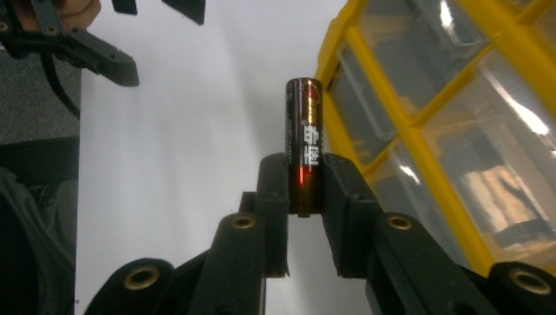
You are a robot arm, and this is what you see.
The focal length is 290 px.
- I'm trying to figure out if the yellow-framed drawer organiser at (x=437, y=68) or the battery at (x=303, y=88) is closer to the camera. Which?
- The battery
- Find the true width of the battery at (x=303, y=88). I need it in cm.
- 1.4 cm
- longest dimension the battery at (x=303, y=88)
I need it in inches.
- 2.2 in
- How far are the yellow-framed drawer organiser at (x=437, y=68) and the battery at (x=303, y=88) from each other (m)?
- 0.138 m
